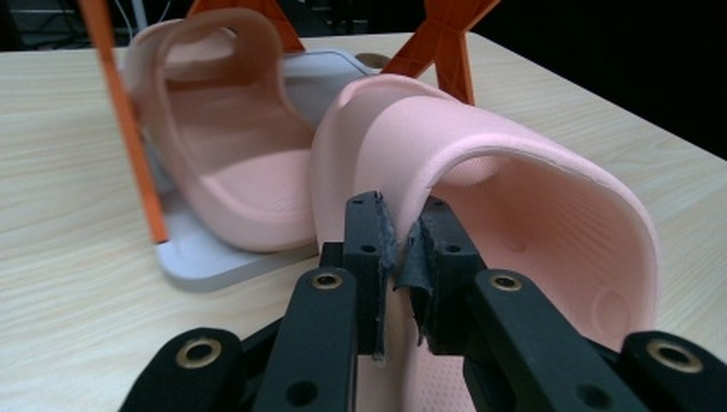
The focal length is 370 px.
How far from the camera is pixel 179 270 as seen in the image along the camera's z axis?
183 millimetres

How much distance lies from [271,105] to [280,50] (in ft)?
0.122

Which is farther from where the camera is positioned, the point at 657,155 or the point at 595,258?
the point at 657,155

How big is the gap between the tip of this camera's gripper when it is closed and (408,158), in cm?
2.2

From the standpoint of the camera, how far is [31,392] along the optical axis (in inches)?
5.76

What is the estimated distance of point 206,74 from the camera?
29.1 cm

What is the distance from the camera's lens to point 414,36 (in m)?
0.322

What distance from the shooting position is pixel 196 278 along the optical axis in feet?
0.600

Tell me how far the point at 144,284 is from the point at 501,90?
1.383ft

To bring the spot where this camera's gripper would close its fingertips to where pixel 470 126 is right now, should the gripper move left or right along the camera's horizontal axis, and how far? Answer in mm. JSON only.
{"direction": "right", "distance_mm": 23}

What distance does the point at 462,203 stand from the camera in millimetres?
196

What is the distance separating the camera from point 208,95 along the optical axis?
0.263m

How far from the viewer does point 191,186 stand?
0.197m

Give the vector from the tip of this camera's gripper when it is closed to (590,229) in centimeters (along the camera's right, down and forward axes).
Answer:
(7.4, 0.1, 2.3)

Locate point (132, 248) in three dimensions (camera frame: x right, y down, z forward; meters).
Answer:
(-0.126, 0.023, 0.202)

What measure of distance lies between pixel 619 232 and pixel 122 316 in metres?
0.209

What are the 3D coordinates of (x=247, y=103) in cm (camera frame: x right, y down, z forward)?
(-8.1, -7.1, 25.8)

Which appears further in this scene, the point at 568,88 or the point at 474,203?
the point at 568,88

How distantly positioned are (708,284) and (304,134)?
0.290m

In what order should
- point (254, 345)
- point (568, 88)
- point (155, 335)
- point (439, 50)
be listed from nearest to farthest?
point (254, 345), point (155, 335), point (439, 50), point (568, 88)

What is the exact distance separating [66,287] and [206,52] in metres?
0.216

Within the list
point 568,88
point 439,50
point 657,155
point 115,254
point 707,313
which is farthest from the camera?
point 568,88

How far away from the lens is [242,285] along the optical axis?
0.196 meters

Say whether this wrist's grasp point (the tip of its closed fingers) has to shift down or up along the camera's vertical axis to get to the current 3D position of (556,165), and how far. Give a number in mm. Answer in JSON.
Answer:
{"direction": "up", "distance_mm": 19}

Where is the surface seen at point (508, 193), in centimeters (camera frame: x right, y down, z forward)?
(7.0, -0.6, 18.0)

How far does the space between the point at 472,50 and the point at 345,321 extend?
56.3 cm

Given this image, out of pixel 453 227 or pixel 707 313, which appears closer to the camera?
pixel 453 227
